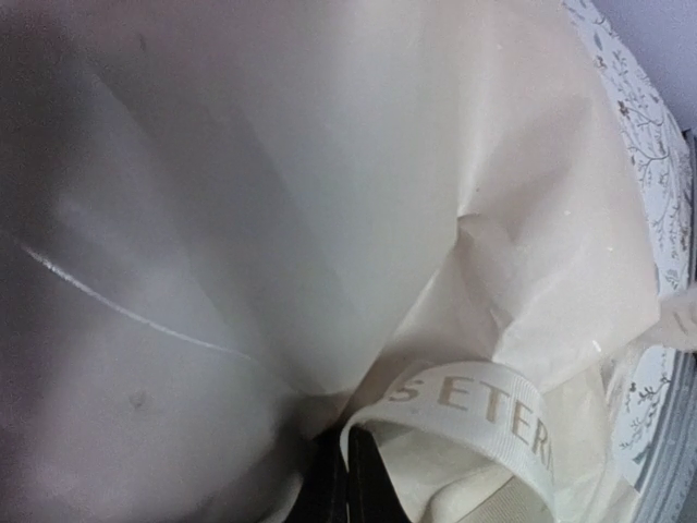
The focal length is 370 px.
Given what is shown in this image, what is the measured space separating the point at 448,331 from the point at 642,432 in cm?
20.2

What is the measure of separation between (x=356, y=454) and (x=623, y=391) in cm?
18.3

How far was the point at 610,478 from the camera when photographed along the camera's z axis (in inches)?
5.93

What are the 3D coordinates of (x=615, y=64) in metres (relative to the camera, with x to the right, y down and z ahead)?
(0.247, -0.175, 0.245)

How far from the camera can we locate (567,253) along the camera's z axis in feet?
0.273

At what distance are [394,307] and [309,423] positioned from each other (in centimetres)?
3.9

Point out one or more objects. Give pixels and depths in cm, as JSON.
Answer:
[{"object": "printed cream ribbon", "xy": [479, 409], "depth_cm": 6.9}]

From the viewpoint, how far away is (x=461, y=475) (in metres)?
0.097

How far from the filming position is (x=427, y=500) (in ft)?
0.319

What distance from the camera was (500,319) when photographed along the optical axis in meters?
0.085

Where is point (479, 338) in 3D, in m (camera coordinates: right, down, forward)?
(0.034, 0.021, 0.089)

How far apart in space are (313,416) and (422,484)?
0.134 feet

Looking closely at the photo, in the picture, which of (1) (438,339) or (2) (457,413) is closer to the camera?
(2) (457,413)

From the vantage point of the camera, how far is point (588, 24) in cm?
24.4

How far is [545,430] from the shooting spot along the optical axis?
0.075m

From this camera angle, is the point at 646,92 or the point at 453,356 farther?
the point at 646,92

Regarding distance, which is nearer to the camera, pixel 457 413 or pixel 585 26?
pixel 457 413

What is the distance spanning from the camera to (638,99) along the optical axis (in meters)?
0.249
